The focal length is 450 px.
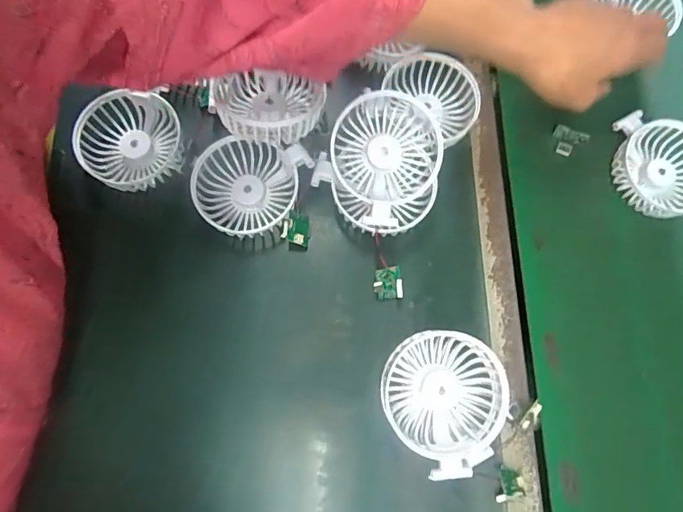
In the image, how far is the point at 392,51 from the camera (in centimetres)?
41.0

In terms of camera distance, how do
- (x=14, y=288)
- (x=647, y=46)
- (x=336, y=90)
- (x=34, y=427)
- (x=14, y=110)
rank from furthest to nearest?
(x=336, y=90) > (x=647, y=46) > (x=34, y=427) > (x=14, y=288) > (x=14, y=110)

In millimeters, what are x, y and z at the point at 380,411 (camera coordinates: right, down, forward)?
(32, 129, 374)

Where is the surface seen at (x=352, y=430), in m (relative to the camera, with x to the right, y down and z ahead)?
(0.009, 0.143, 0.372)

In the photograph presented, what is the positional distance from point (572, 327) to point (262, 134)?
0.430 meters

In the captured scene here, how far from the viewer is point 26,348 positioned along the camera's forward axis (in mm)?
299

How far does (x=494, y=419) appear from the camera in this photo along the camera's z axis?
0.334 metres

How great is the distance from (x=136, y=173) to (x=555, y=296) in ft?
1.595

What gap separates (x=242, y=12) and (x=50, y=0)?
0.101m

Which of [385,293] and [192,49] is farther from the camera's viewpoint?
[385,293]

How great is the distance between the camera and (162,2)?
0.222 m

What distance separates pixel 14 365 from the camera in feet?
0.953

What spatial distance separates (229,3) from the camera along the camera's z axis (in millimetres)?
262

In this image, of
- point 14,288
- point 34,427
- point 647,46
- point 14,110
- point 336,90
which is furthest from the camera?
point 336,90

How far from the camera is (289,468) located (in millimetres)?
368

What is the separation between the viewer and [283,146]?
0.393 m

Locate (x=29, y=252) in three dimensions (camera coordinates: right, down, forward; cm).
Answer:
(-20.5, -0.2, 29.7)

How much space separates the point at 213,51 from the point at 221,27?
0.051 ft

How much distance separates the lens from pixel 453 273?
0.402m

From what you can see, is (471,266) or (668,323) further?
(668,323)

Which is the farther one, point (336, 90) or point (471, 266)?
point (336, 90)

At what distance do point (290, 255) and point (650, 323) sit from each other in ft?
1.342

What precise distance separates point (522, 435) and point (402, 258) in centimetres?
17.8
